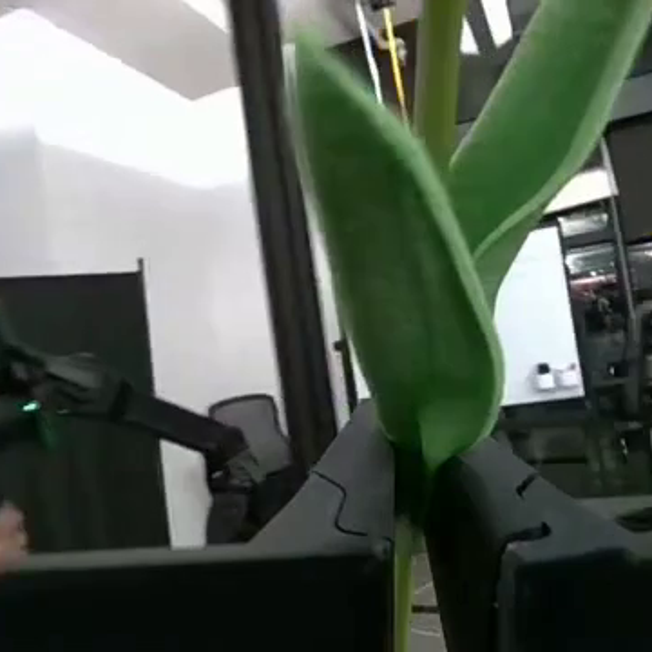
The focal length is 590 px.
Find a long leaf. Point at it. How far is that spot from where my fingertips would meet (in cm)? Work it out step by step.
Where the fingertips would meet: at (421, 426), depth ≈ 10.9 cm
Long leaf: at (531, 138), depth ≈ 8.3 cm
Forward = object depth − fingertip depth = 8.3 − 10.9 = -2.6 cm
Right of the fingertips ≈ 1.3 cm
Down from the fingertips ≈ -4.5 cm
Distance = √(forward² + right² + down²) = √((-2.6)² + 1.3² + (-4.5)²) = 5.4 cm
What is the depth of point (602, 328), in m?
3.392
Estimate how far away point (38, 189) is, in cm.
277.9
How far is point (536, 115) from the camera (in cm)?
8.3
